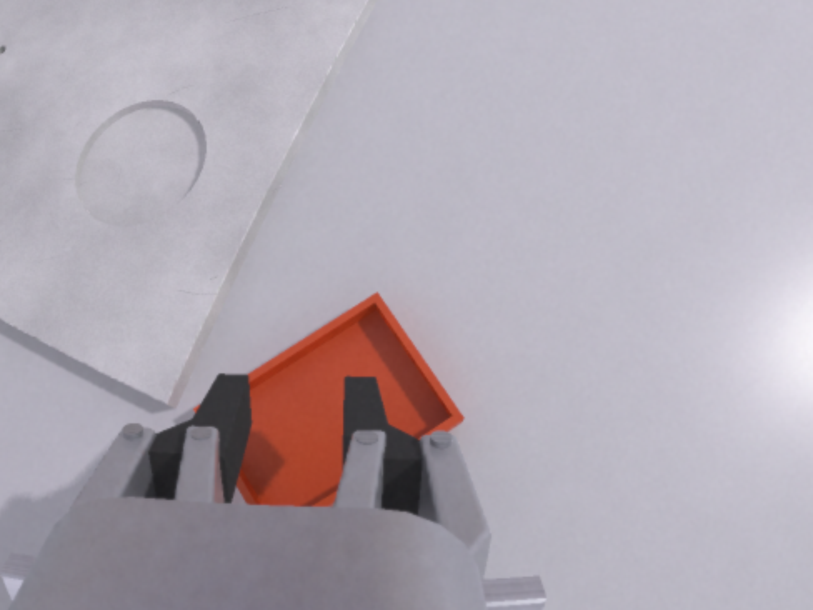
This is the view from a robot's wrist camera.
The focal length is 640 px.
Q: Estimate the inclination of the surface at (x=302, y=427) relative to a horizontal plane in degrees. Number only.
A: 0
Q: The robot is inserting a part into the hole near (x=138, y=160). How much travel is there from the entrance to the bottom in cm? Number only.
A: 0.4
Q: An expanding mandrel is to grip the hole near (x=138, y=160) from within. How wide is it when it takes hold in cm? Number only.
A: 5.4
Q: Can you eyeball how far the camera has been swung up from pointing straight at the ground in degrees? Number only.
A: 17
